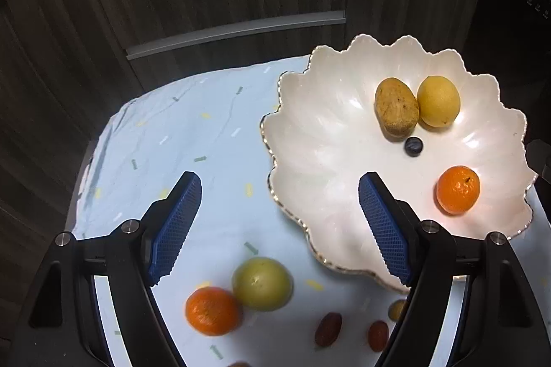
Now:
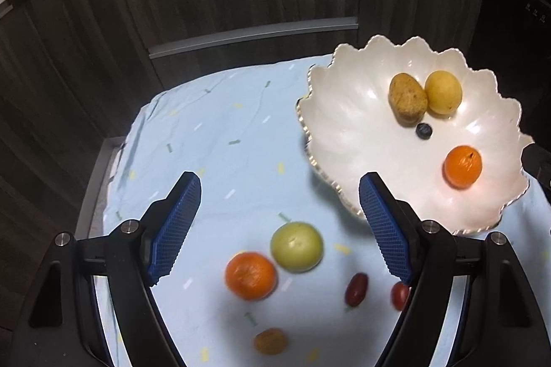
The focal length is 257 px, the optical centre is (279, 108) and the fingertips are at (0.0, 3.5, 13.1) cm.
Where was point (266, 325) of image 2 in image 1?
[232, 358]
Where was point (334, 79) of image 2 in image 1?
[311, 86]
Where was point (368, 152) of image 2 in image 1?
[348, 172]
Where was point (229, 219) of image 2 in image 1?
[194, 246]
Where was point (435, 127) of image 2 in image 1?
[427, 142]
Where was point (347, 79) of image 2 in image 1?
[327, 85]
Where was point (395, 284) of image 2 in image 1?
[372, 326]
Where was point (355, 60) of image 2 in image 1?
[337, 63]
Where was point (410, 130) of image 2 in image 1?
[398, 145]
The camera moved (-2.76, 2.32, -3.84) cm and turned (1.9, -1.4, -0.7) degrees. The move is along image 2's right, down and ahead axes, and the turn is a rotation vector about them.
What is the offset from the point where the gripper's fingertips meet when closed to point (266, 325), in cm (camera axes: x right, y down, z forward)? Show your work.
Match in image 1: (232, 358)
Lens distortion: too large to triangulate
Depth ≈ 16.7 cm
Right of the camera ≈ -1.2 cm
Down from the camera ≈ 19.1 cm
Offset = (right, down, depth) - fingertips = (-1.2, 19.1, 16.7) - (0.0, 3.5, 13.1) = (-1.2, 15.6, 3.6) cm
If I closed now, would that point be between the fingertips? no
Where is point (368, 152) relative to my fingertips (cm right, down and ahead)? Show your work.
Match in image 1: (348, 172)
Lens distortion: small
Without the rotation = (348, 172) rotated by (-1.9, 1.4, 0.7) degrees = (355, 183)
Shift in y = 183 - 152 = 31 px
Pixels from centre = 183 - 108 = 75 px
Depth = (focal length × move down - pixels from centre × move ahead) / shift = (257 × 2.32 - 75 × (-3.84)) / 31 = (596.24 - (-288)) / 31 = 884.24 / 31 = 28.5 cm
Right of the camera ≈ 10.4 cm
Down from the camera ≈ 5.1 cm
Offset = (right, down, depth) - fingertips = (10.4, 5.1, 28.5) - (0.0, 3.5, 13.1) = (10.4, 1.6, 15.4) cm
If I closed now, would that point be between the fingertips? no
